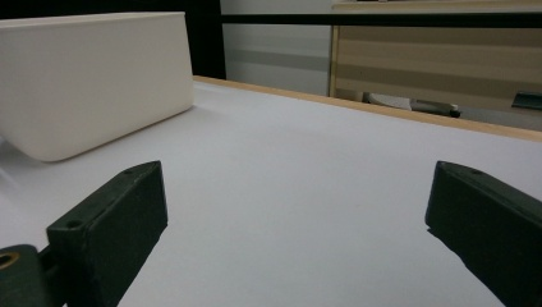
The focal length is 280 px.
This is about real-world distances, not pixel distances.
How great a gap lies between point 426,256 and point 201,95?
0.462 m

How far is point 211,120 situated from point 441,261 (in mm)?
339

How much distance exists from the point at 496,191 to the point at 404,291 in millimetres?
128

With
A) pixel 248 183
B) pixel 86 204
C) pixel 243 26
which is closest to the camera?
pixel 86 204

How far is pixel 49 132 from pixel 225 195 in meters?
0.218

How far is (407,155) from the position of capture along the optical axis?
0.313 meters

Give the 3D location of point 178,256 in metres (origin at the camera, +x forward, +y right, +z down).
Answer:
(0.201, -0.067, 0.075)

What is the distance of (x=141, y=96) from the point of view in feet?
1.247

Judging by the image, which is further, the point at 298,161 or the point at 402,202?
the point at 298,161

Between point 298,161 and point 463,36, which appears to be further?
point 463,36

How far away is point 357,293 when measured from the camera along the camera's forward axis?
0.170m

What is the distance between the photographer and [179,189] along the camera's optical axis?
27.3cm

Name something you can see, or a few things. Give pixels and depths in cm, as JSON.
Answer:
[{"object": "bin", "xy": [96, 77], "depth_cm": 32.5}]

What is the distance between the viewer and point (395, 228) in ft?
0.710

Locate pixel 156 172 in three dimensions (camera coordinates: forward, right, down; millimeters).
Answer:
(87, -36, 6)

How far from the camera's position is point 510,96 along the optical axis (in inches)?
45.39

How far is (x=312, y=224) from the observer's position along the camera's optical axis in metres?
0.224

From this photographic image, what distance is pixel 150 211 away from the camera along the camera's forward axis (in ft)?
0.272
